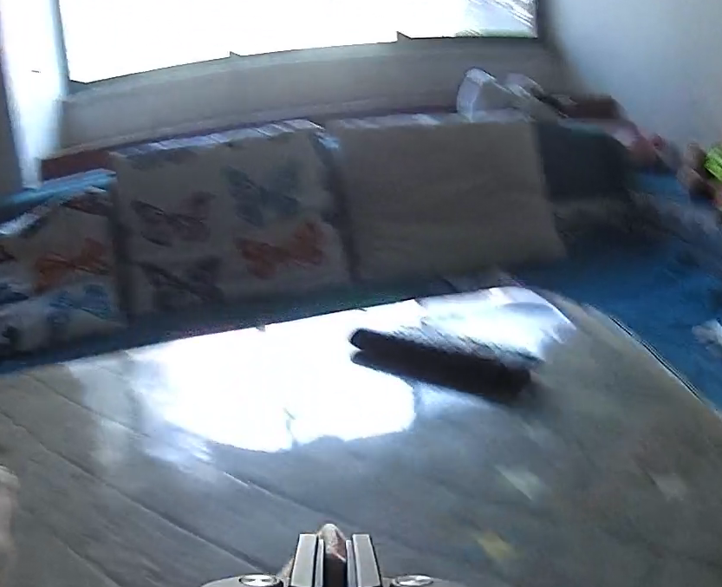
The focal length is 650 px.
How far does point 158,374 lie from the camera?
1.706 ft

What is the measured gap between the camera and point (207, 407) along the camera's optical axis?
45.8 cm

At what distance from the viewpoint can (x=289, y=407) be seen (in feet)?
1.467

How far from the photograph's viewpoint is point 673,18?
1.814 meters

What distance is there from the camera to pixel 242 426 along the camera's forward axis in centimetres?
42.7

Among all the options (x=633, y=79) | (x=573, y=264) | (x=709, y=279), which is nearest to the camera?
(x=709, y=279)

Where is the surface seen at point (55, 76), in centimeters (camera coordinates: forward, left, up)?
(231.2, 121.4, 92.4)

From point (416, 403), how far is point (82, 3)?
267.5cm

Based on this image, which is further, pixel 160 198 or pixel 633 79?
pixel 633 79

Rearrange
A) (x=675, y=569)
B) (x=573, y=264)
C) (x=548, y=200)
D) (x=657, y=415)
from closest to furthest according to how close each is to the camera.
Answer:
(x=675, y=569) < (x=657, y=415) < (x=573, y=264) < (x=548, y=200)

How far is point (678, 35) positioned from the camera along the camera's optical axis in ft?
5.936

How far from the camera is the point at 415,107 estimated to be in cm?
242.6

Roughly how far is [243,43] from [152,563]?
2.613 m

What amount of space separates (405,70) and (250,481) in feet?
8.055

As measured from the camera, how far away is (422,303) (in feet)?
2.063

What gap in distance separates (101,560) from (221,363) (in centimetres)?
24.1

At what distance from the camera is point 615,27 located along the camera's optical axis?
2.165m

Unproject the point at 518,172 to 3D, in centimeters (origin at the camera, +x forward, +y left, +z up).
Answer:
(184.3, -46.2, 36.3)

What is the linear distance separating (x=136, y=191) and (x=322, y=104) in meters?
1.051

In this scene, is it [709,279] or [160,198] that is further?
[160,198]

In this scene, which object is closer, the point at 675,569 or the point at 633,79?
the point at 675,569

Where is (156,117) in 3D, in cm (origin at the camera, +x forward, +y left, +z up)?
(243.5, 80.3, 72.6)

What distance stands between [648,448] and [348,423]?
0.194m
